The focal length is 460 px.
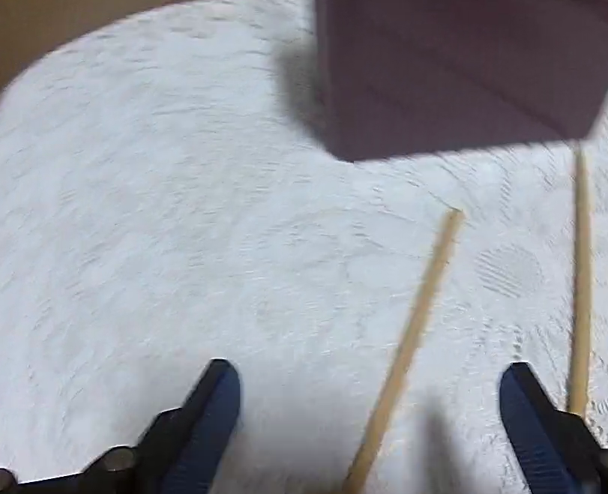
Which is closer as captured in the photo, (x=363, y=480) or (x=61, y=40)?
(x=363, y=480)

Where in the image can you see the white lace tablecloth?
(157,217)

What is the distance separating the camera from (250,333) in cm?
19.1

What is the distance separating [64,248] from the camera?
0.227 meters

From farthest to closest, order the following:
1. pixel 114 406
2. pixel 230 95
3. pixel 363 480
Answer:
1. pixel 230 95
2. pixel 114 406
3. pixel 363 480

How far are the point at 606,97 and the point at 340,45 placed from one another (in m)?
0.169

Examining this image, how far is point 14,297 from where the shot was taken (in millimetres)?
210

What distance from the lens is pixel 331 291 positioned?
7.94 inches

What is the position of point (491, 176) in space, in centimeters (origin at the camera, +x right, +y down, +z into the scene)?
(10.3, -3.9, 23.8)

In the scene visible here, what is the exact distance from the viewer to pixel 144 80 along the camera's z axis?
318mm

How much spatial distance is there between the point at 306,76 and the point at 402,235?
5.84 inches

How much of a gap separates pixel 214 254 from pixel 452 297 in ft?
0.366

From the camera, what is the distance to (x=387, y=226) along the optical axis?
0.221m

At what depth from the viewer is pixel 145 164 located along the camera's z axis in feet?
0.854

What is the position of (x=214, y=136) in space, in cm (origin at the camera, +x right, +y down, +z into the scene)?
(-5.5, -6.6, 27.0)

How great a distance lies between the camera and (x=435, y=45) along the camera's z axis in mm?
193

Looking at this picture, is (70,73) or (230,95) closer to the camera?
(230,95)

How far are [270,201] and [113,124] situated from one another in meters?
0.139
